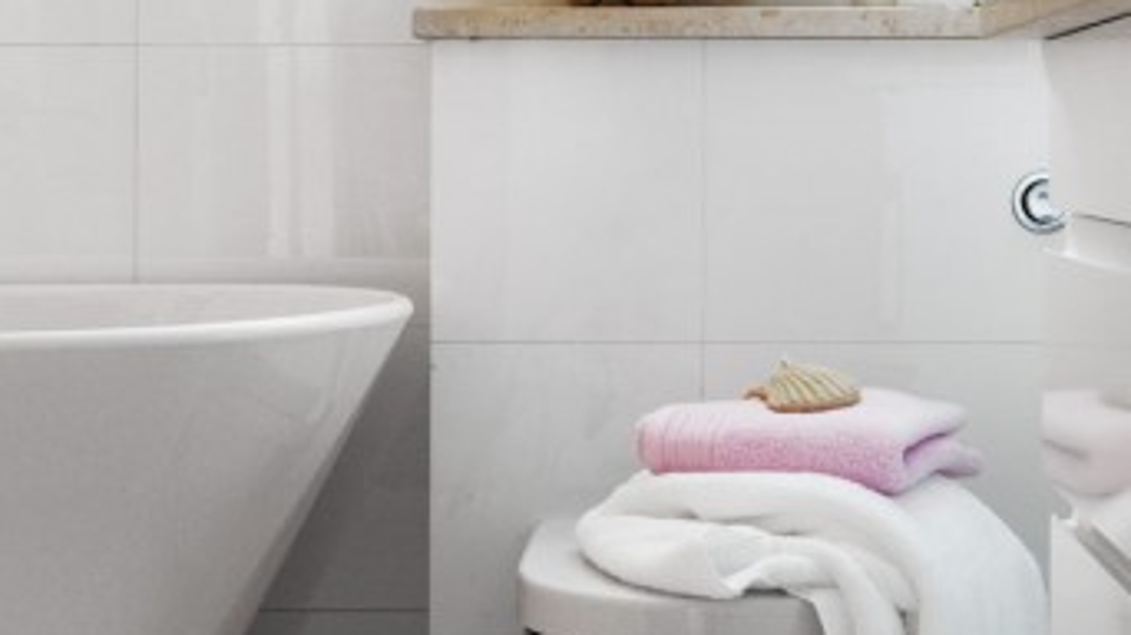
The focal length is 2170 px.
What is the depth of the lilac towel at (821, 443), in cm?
188.5
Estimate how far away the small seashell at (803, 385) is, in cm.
194.2
